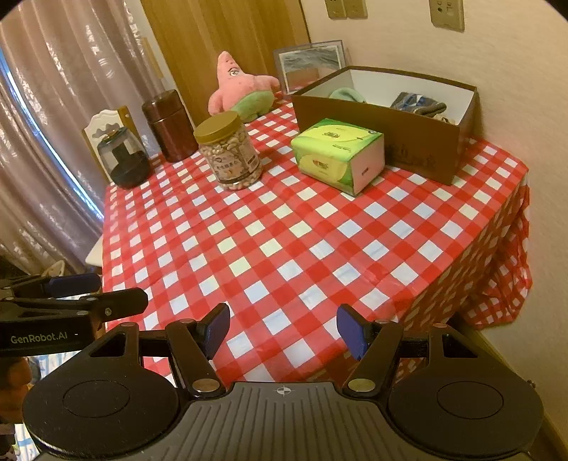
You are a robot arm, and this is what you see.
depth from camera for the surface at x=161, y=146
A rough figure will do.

66 centimeters

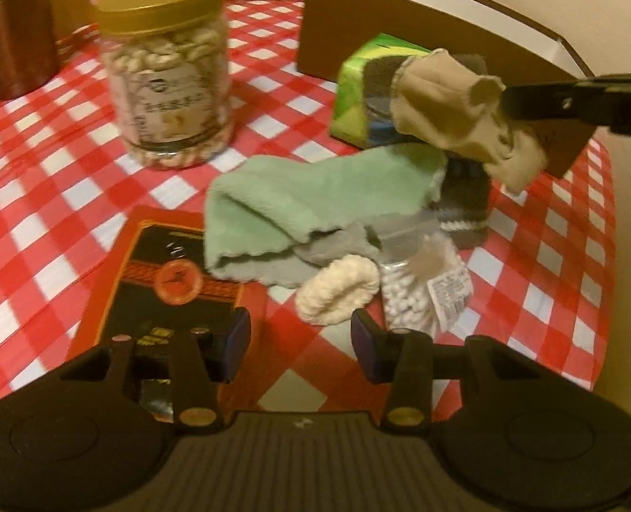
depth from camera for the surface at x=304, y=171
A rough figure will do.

22 centimeters

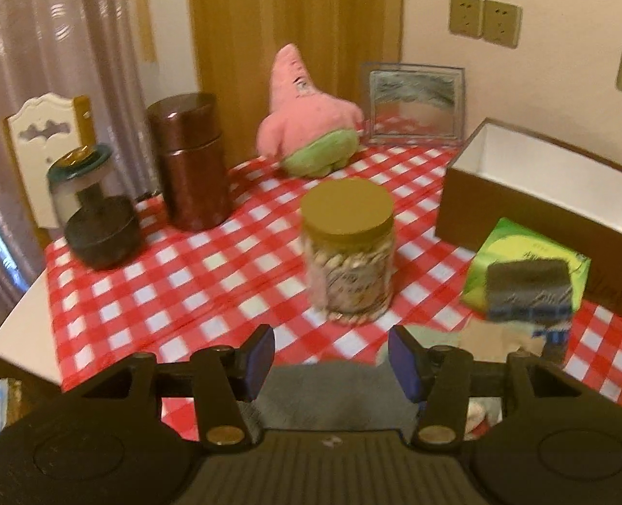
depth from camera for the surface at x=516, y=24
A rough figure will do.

50 centimeters

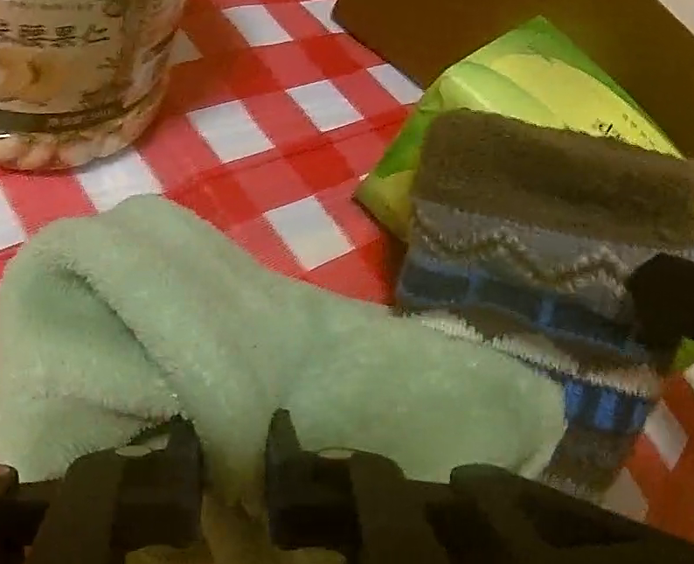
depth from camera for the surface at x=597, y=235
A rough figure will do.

17 centimeters

